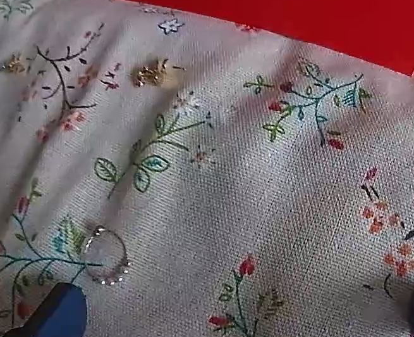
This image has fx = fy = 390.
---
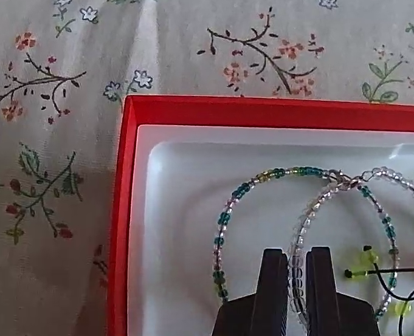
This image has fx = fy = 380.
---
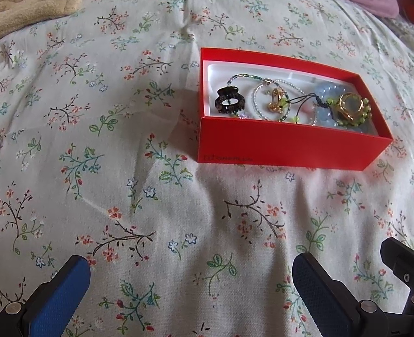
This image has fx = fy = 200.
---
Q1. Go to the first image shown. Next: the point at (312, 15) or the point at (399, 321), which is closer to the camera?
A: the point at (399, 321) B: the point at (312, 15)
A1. A

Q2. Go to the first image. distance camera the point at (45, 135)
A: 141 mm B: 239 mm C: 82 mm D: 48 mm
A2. A

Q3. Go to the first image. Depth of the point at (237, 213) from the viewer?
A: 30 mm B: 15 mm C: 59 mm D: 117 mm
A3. D

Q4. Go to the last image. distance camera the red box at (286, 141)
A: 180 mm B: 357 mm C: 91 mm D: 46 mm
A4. A

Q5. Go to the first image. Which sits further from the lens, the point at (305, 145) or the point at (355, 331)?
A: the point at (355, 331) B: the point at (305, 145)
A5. B

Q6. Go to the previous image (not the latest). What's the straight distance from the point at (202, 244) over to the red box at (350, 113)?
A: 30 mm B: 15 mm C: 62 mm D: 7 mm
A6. C

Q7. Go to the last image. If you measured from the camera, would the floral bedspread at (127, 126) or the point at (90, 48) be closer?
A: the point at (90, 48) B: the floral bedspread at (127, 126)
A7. B

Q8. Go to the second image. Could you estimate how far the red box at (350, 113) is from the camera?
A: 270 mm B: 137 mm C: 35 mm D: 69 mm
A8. B

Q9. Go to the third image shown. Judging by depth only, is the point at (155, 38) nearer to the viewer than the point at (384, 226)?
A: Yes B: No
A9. B

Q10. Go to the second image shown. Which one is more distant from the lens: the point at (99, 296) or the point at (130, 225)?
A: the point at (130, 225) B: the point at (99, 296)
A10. B

